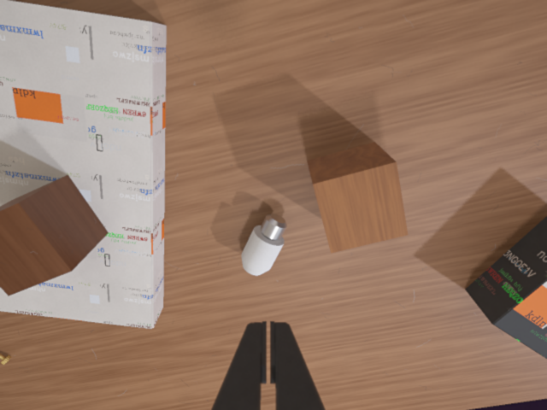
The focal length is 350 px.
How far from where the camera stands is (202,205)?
235mm

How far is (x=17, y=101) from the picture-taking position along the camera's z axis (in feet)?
0.612

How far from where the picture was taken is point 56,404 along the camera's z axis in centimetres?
31.9

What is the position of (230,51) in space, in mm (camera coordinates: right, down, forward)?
(-25, -87, 197)

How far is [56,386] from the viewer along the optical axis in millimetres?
310

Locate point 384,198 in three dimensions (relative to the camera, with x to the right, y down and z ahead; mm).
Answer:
(59, -3, 184)

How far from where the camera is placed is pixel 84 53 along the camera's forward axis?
6.94 inches

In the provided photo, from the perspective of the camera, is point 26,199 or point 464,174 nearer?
point 26,199

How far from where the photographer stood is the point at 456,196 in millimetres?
229

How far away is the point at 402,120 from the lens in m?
0.210

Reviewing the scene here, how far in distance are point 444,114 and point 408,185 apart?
48 mm

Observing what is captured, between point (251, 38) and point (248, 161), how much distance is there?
72 mm

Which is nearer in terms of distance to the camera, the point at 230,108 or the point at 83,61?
the point at 83,61

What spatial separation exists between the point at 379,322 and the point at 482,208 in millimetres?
114

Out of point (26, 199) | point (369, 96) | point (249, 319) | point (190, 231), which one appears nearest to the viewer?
point (26, 199)

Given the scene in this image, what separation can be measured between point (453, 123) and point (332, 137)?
0.240 feet

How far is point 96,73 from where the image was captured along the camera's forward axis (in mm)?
180

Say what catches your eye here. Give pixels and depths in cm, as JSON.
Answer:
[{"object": "cube", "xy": [358, 196], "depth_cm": 18.4}, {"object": "book", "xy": [96, 137], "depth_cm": 19.4}, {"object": "plug", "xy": [264, 245], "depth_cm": 22.2}]
